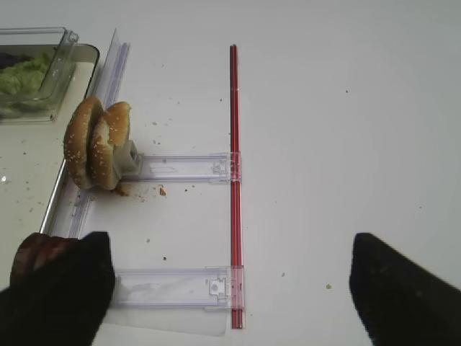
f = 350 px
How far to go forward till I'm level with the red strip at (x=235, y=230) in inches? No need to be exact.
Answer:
Around 8 inches.
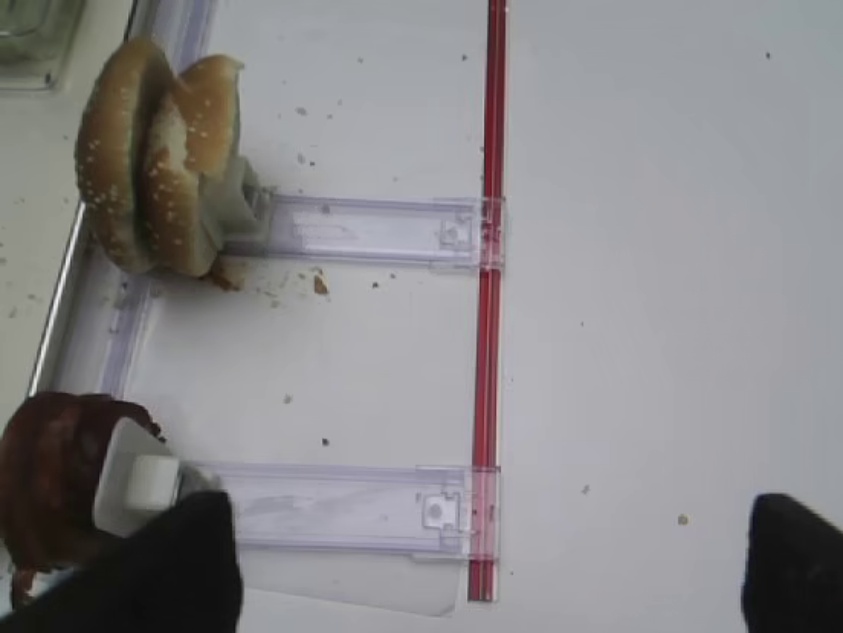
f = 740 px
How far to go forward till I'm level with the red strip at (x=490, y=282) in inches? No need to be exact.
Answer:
Around 10 inches.
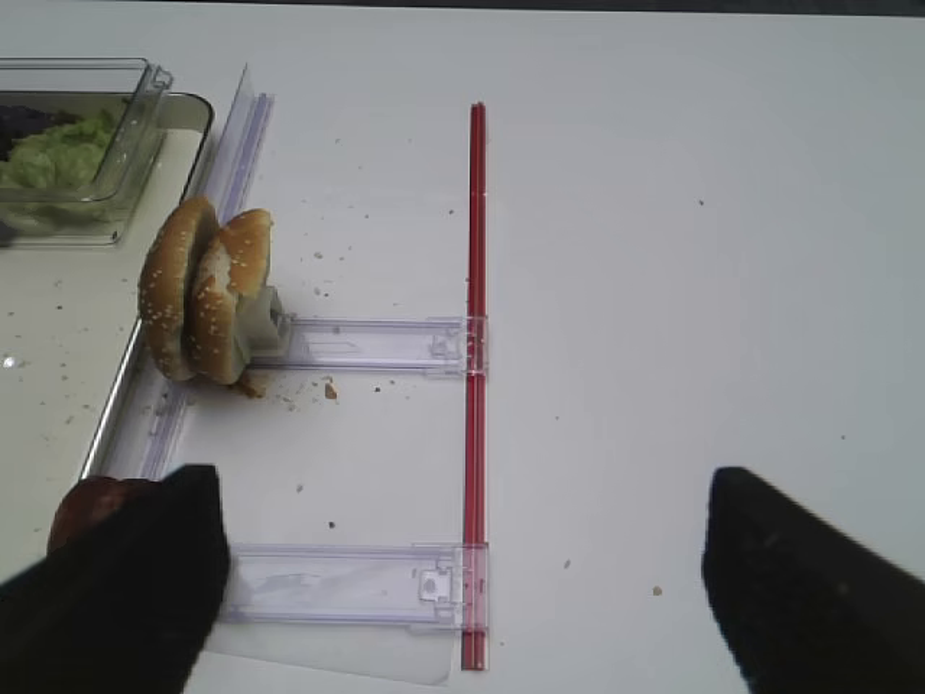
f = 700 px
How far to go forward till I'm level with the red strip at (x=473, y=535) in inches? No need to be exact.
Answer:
Around 7 inches.
